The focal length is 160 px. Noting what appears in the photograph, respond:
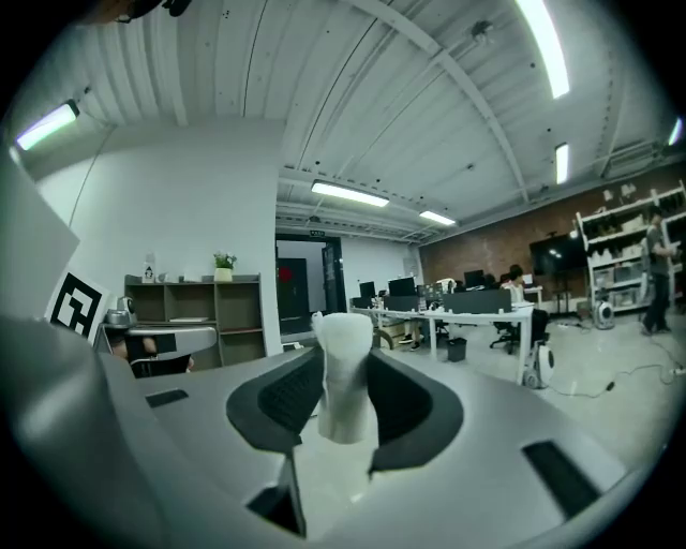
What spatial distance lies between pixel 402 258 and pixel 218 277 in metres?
4.471

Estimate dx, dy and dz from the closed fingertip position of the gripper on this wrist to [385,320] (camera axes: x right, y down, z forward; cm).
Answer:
(65.6, 79.1, 261.4)

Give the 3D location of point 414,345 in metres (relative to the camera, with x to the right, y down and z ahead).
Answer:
(1.083, 1.215, 2.410)

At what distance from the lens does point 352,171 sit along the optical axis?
1970mm

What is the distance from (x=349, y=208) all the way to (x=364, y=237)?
1.340 meters

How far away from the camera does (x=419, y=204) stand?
9.625 feet

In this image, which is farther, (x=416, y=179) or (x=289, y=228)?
(x=289, y=228)

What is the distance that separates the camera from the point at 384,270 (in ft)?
13.921

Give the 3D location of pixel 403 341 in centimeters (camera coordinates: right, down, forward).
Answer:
(94.2, 118.8, 254.9)

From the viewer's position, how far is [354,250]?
12.966 ft

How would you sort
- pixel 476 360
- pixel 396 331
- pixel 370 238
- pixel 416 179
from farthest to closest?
1. pixel 370 238
2. pixel 396 331
3. pixel 416 179
4. pixel 476 360

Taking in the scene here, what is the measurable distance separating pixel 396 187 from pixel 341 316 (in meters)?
2.781

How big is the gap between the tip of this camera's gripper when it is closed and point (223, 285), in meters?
1.013

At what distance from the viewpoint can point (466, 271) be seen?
3.502 meters

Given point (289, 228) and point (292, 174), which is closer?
point (292, 174)

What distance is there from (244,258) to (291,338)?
2.664 meters

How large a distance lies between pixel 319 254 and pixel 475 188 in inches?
143.88

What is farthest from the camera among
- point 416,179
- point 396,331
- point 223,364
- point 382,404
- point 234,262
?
point 396,331

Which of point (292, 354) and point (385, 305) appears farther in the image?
point (385, 305)

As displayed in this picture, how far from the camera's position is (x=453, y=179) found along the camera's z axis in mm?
2112

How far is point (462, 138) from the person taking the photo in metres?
1.324

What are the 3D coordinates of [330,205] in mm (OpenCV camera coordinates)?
(-309, -1174, 2719)

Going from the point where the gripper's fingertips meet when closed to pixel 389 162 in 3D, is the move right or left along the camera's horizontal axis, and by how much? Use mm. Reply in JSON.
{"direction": "right", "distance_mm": 545}

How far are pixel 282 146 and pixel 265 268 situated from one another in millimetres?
1458

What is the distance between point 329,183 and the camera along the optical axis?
1.674 m

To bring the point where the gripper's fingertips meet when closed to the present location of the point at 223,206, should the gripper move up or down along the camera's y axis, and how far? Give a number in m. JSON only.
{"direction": "up", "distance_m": 0.483}

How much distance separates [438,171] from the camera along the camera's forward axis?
1950 millimetres
